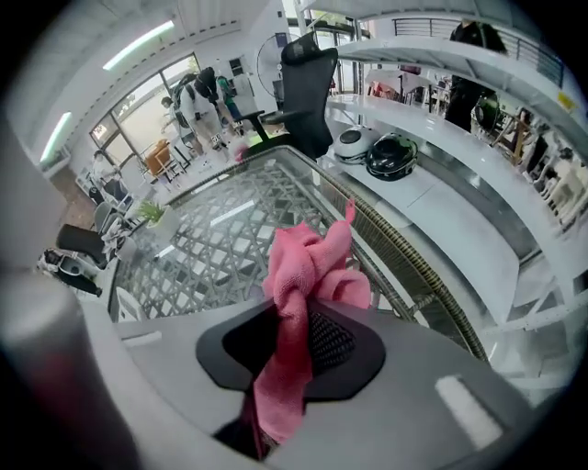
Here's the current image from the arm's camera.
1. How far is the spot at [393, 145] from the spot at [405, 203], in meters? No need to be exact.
0.43 m
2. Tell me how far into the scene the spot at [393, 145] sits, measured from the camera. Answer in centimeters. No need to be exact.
76 cm
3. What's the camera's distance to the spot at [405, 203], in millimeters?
725 mm
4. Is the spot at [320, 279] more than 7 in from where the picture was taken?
no
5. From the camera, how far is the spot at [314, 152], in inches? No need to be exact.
28 in
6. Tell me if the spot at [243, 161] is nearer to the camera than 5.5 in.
no
